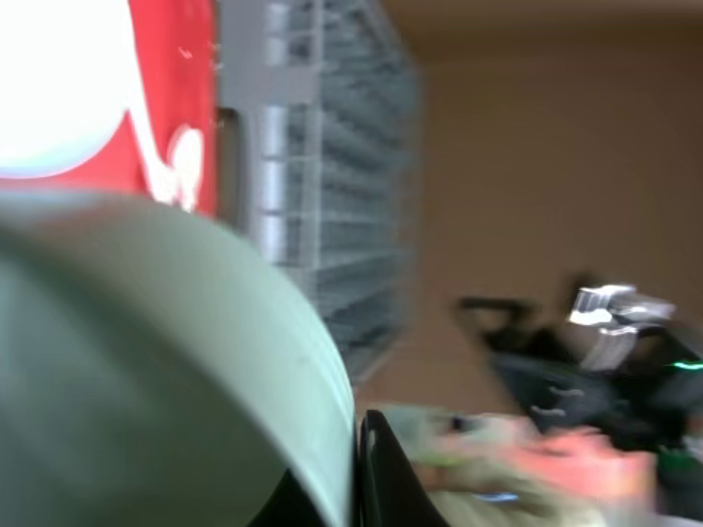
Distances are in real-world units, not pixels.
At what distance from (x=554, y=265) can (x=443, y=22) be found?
0.488 meters

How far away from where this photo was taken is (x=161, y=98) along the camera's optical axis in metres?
0.380

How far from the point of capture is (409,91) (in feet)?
2.799

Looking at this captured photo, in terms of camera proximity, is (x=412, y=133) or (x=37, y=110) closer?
(x=37, y=110)

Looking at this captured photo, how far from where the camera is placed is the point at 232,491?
11.6 cm

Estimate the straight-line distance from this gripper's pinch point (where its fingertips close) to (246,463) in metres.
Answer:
0.034

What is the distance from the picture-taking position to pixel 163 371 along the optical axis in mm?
113

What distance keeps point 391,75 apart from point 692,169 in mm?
545

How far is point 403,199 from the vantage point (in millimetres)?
925

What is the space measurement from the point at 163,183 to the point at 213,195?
0.213 feet

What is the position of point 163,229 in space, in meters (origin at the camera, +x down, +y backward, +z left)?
(-0.006, -0.088, 0.035)

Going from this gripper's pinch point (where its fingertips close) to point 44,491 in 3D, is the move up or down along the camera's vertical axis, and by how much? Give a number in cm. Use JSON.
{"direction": "down", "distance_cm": 2.3}

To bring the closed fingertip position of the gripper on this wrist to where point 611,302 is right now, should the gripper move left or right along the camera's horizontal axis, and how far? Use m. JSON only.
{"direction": "right", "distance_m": 0.215}

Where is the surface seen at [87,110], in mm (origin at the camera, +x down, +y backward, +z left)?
(-98, -303, 169)

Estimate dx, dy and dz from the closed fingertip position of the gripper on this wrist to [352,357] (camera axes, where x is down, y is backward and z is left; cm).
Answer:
(11.1, -63.4, -0.1)

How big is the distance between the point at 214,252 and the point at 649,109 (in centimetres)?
95.0

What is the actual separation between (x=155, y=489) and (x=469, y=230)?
890 millimetres

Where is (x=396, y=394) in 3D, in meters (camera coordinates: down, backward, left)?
(0.291, -1.053, -0.099)

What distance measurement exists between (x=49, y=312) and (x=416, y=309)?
92.1 centimetres

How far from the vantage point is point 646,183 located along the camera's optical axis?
836 mm

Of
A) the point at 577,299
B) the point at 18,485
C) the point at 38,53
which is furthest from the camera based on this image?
the point at 577,299

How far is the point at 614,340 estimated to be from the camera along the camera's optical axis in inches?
15.62

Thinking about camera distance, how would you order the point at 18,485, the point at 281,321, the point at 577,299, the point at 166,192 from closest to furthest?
the point at 281,321, the point at 18,485, the point at 166,192, the point at 577,299

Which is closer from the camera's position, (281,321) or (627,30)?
(281,321)

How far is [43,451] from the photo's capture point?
0.391 feet

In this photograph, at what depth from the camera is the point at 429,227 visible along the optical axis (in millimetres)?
969

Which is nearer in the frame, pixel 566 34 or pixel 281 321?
pixel 281 321
